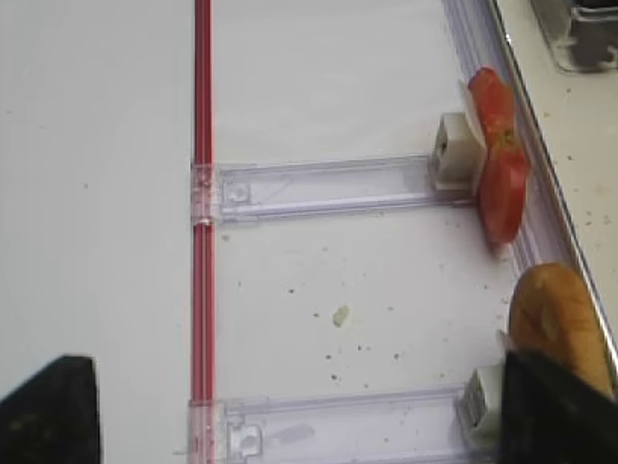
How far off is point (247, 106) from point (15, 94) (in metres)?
0.144

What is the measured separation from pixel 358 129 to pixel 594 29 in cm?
14.7

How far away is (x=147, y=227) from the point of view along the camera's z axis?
0.399m

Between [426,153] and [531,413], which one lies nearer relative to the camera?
[531,413]

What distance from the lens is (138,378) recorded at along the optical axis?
0.350 meters

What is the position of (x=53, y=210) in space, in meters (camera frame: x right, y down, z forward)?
(-0.140, -0.012, 0.405)

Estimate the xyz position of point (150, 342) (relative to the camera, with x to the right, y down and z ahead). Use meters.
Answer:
(-0.078, 0.054, 0.361)

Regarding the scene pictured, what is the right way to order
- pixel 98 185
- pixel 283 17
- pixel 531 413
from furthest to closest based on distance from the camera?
pixel 283 17 → pixel 98 185 → pixel 531 413

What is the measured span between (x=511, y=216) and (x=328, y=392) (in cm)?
11.8

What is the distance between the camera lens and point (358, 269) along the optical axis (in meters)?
0.382

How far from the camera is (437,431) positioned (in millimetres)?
335

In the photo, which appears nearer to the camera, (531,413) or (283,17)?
(531,413)

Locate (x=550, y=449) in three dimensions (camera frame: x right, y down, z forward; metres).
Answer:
(0.032, 0.029, 0.100)

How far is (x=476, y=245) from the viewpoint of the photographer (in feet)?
1.279

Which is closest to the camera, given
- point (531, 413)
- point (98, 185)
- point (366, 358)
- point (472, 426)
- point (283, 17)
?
point (531, 413)

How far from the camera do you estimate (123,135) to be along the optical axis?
1.427ft

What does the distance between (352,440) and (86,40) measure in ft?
1.019

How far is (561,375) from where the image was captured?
0.350 ft

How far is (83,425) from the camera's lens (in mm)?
111

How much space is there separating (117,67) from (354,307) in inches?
8.82

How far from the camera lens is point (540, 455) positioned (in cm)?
10.3

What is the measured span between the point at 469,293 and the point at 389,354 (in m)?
0.053

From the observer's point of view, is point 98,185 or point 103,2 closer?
point 98,185
